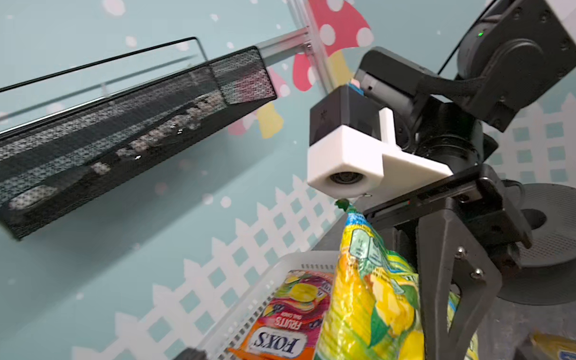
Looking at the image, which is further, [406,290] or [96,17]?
[96,17]

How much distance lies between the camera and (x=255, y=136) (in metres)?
0.747

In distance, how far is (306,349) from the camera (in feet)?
1.298

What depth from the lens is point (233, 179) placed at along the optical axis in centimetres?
70.4

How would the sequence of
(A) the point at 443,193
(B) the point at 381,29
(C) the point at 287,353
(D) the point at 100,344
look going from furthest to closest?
(B) the point at 381,29, (D) the point at 100,344, (C) the point at 287,353, (A) the point at 443,193

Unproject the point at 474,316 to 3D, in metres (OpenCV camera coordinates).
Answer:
(0.098, 0.067, 0.149)

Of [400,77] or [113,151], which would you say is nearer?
[400,77]

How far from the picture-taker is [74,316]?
20.89 inches

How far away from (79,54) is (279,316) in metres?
0.473

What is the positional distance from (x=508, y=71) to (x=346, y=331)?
190 millimetres

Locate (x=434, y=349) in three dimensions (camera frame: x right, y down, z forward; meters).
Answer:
(0.066, 0.071, 0.130)

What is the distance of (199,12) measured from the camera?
686 mm

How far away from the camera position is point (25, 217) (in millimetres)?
359

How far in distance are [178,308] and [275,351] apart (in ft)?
0.869

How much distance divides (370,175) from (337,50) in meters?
0.746

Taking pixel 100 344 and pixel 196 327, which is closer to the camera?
pixel 100 344

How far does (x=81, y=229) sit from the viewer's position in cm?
54.5

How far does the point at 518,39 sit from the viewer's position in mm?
183

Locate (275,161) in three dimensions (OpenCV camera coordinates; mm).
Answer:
(-21, -39, 775)

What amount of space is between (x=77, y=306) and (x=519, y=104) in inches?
24.04

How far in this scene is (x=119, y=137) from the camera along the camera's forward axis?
0.472 m

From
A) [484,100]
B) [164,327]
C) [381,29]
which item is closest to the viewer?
[484,100]

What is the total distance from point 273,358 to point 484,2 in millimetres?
662
